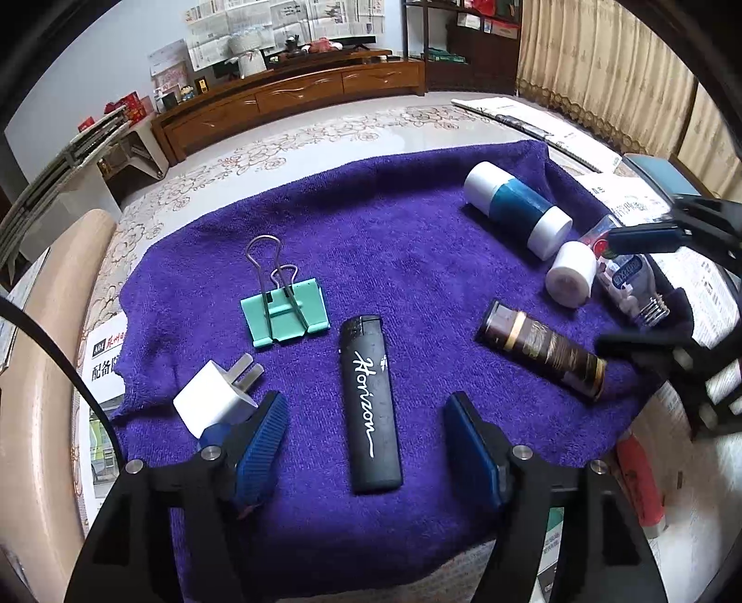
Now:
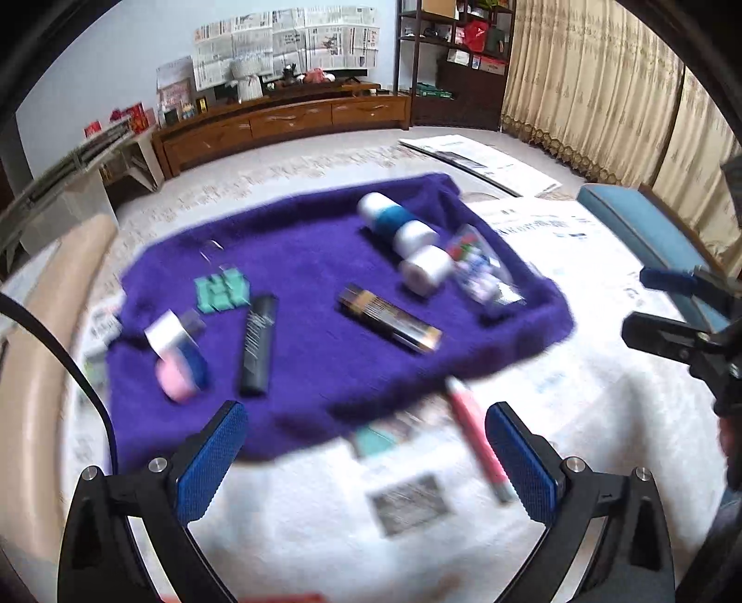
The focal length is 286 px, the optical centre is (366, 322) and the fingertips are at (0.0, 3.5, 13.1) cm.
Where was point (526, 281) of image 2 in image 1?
[664, 290]
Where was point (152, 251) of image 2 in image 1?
[160, 251]
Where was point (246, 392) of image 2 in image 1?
[367, 490]
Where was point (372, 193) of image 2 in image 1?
[483, 163]
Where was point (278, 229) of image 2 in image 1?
[347, 207]
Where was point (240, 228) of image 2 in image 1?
[291, 207]
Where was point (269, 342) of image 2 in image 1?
[387, 398]
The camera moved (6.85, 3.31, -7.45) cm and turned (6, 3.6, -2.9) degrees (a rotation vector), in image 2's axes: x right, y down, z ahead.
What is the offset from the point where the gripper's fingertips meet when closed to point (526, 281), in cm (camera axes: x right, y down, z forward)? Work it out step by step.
In image 1: (664, 290)
Lens distortion: too large to triangulate
Depth ≈ 20.0 cm
Right of the camera ≈ 12.7 cm
Down from the camera ≈ -3.3 cm
From the fingertips = (right, down, depth) − fingertips = (12.7, -3.3, 20.0) − (0.0, 3.5, 13.1) = (12.7, -6.8, 6.9) cm
Between the fingers? no
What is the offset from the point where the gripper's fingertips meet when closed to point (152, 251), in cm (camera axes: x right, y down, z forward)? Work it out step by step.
In image 1: (160, 251)
Lens distortion: too large to triangulate
Depth ≈ 22.2 cm
Right of the camera ≈ -21.6 cm
Down from the camera ≈ -7.2 cm
From the fingertips = (right, down, depth) − fingertips = (-21.6, -7.2, 22.2) − (0.0, 3.5, 13.1) = (-21.6, -10.7, 9.1) cm
Between the fingers? no
